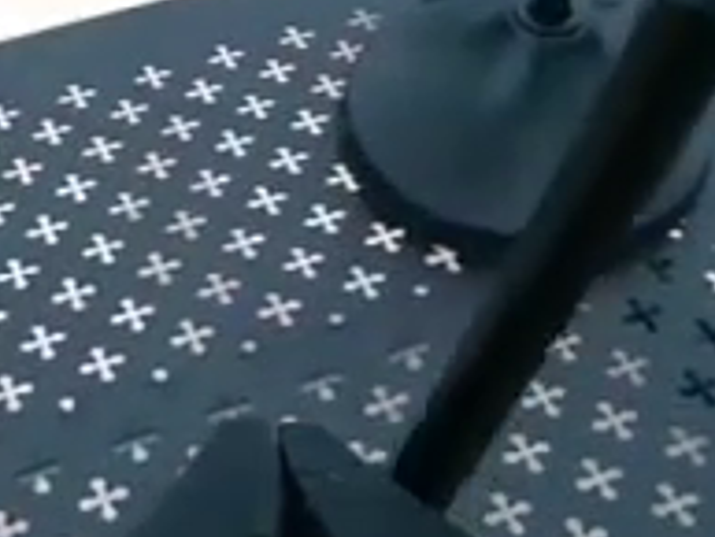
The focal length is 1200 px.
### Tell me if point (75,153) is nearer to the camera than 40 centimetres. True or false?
true

